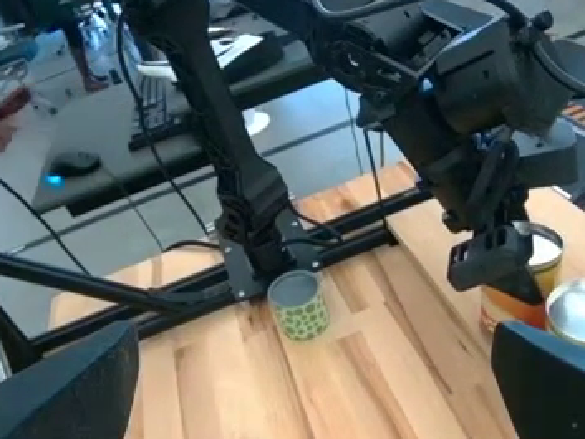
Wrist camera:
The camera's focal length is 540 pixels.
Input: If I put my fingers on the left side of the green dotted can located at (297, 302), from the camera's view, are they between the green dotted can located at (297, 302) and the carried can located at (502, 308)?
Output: No.
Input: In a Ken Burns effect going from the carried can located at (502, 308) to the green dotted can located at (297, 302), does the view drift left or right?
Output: Left.
